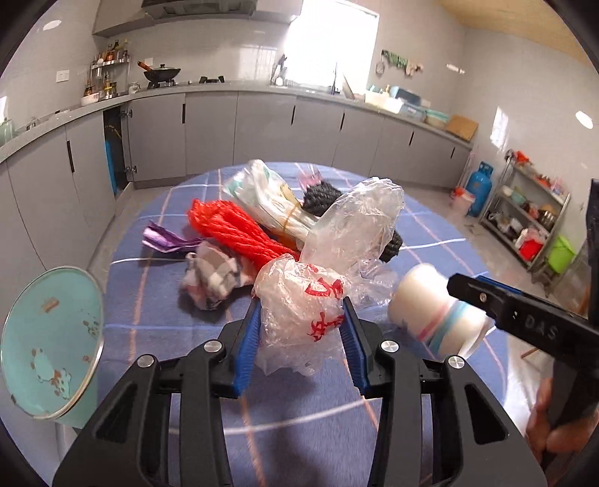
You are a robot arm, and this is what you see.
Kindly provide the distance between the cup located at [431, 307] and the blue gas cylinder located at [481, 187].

~285.3cm

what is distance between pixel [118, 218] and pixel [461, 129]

~388.2cm

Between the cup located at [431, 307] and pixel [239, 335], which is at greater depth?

the cup located at [431, 307]

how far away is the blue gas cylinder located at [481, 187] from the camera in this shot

~202.8cm

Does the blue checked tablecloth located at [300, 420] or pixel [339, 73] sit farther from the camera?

pixel [339, 73]

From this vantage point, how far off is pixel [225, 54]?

~144.8cm

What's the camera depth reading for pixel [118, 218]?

~119.0cm

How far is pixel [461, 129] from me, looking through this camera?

~230.9cm

